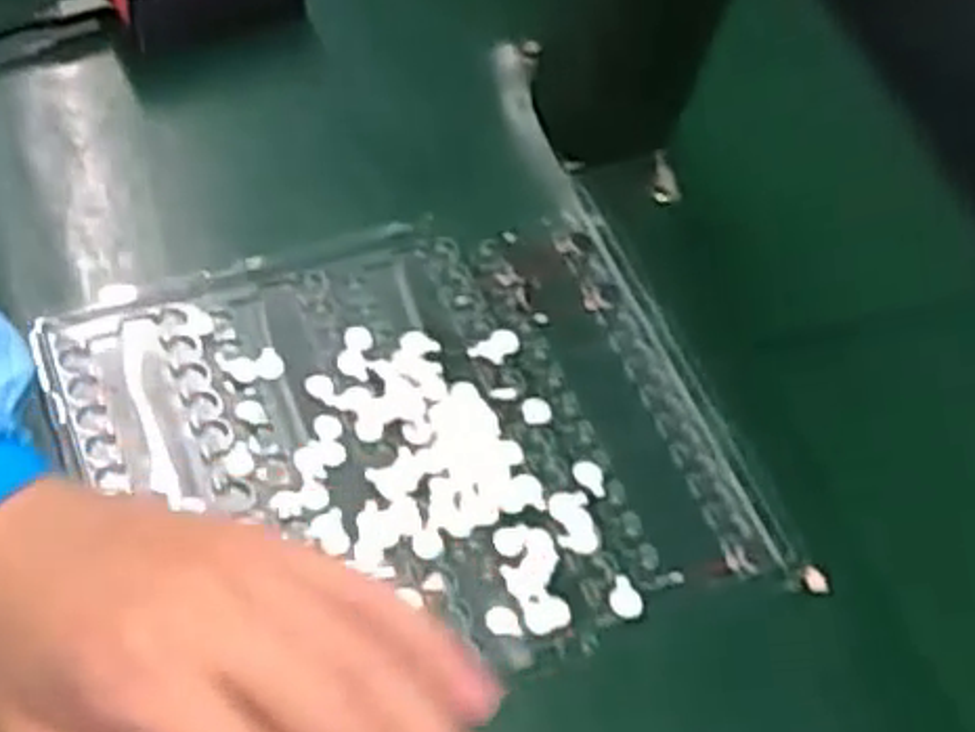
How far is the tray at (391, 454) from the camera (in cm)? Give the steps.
Opposite edges: (76, 474), (667, 321)
Actual span ≈ 20.1 cm
Span in the image = sqrt((667 - 76)^2 + (474 - 321)^2) = 610 px
Focal length ≈ 1230 px
Distance = focal length * actual span / span in the image = 1230 * 20.1 / 610 = 40.5 cm
